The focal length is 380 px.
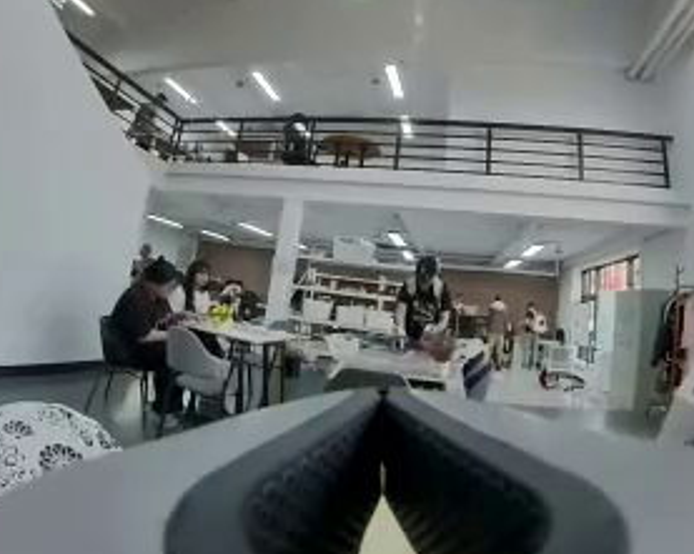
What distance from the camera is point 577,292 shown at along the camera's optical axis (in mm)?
7131

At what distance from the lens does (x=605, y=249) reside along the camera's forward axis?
6214 mm

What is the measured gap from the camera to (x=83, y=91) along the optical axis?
2.70m

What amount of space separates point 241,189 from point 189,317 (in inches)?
120.06

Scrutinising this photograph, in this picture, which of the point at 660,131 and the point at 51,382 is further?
the point at 660,131

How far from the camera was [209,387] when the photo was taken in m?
2.29

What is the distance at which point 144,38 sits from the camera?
627.4 centimetres

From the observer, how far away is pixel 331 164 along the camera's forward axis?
5.82 m

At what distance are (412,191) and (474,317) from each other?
4.14m

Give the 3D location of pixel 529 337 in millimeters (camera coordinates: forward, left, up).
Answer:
(7641, -3872, -1382)

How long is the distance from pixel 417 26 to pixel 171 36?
4.82 meters

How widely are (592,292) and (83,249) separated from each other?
8273 mm

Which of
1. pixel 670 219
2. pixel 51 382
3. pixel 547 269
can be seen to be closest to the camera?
pixel 51 382

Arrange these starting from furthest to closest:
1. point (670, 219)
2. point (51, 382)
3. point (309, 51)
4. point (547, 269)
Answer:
point (547, 269), point (309, 51), point (670, 219), point (51, 382)

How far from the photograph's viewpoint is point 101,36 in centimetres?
624.1

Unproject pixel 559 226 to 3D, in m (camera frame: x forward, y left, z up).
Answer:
(5.631, -3.499, 0.736)

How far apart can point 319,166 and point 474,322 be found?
4.89m

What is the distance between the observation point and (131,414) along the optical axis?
8.645 ft

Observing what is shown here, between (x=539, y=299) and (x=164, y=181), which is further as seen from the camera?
(x=539, y=299)

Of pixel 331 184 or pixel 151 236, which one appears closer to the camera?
pixel 331 184

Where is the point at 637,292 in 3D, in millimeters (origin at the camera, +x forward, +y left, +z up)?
(4425, -3963, -347)

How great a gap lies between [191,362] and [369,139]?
441.1cm

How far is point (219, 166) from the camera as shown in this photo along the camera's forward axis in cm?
572.1
